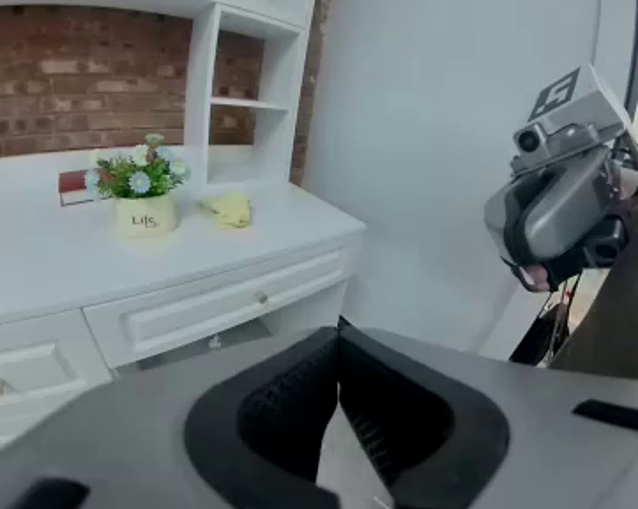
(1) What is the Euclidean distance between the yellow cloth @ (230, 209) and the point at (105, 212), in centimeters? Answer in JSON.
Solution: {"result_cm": 30.2}
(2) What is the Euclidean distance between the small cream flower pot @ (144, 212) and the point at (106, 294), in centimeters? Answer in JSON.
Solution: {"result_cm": 17.2}
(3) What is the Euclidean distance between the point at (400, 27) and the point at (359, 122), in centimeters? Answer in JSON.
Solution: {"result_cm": 40.0}
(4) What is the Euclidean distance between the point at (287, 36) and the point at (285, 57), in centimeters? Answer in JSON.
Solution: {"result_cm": 7.3}
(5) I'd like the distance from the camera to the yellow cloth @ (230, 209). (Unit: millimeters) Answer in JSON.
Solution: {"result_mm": 568}
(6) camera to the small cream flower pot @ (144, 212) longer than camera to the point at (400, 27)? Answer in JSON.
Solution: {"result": false}
